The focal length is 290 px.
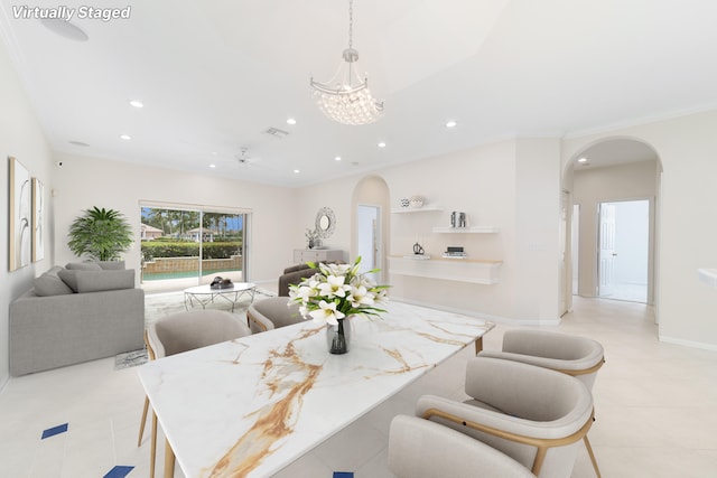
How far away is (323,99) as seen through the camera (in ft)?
7.06

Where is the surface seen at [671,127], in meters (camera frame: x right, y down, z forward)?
(3.72, -1.33, 3.43)

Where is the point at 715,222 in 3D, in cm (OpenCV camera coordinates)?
(397, -19, 321)

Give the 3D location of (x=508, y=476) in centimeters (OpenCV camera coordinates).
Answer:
(40, 64, 78)

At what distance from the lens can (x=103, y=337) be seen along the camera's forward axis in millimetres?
2848

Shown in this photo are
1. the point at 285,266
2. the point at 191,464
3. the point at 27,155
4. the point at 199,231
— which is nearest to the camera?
the point at 191,464

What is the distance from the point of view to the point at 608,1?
188cm

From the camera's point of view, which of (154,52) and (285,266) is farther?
(285,266)

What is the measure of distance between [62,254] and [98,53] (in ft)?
14.4

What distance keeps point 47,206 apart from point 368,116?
17.3ft

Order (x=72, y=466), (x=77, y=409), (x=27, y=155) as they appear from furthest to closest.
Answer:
(x=27, y=155) > (x=77, y=409) > (x=72, y=466)

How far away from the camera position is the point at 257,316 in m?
2.05

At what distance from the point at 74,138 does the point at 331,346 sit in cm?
574

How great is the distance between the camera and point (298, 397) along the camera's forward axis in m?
1.06

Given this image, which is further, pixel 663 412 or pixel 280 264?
pixel 280 264

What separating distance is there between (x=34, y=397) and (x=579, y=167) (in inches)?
334

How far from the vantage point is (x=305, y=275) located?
4.57 m

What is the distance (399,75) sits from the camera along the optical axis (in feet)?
8.82

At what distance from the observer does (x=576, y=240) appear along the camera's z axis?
7.11 meters

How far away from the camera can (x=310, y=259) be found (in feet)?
23.1

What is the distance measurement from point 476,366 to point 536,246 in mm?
3285

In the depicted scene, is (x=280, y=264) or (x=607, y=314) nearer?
(x=607, y=314)

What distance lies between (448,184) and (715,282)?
367cm
